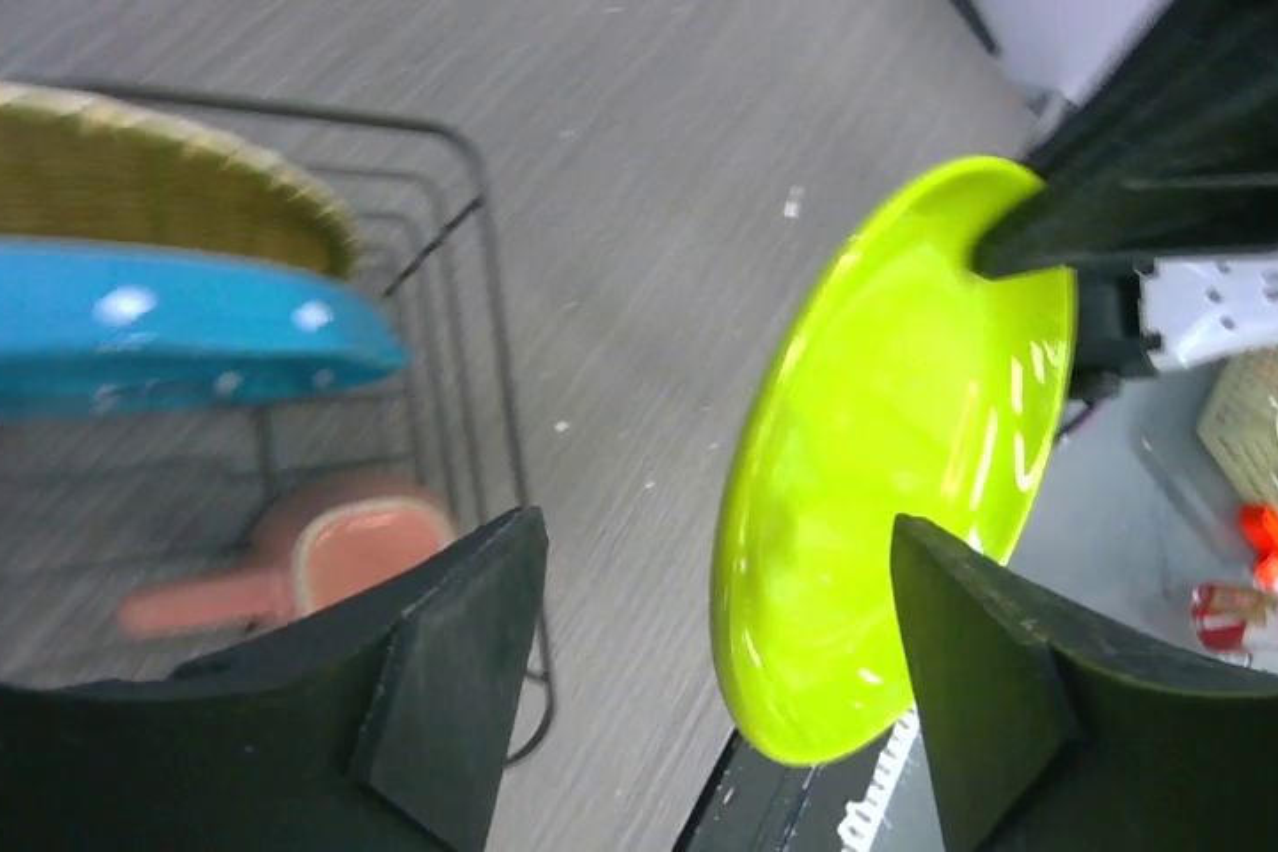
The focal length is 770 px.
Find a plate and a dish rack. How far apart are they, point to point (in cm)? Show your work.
Plate: pixel (913, 391), depth ≈ 20.5 cm
Dish rack: pixel (118, 497), depth ≈ 31.9 cm
Offset across the image ≈ 30.9 cm
Depth offset = 31.9 − 20.5 = 11.4 cm
Distance = √(offset across the image² + depth offset²) = √(30.9² + 11.4²) = 32.9 cm
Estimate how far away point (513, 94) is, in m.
0.436
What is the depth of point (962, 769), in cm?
10.0
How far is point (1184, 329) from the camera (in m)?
0.454
